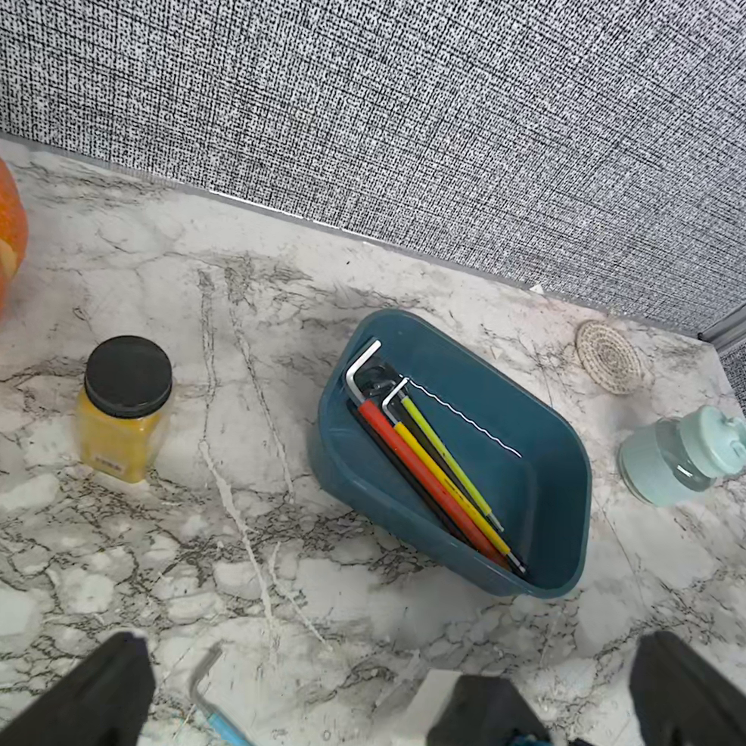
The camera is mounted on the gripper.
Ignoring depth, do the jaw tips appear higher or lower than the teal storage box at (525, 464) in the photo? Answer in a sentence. In the photo, the jaw tips appear lower than the teal storage box at (525, 464).
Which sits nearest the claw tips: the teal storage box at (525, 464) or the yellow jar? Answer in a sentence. Measured against the teal storage box and the yellow jar, the gripper tips sit closer to the yellow jar.
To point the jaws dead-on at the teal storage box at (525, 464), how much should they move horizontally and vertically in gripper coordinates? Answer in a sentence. In the gripper's own frame, pointing the fingers straight at the teal storage box at (525, 464) calls for a shift of 14.2 cm right and 21.8 cm down.
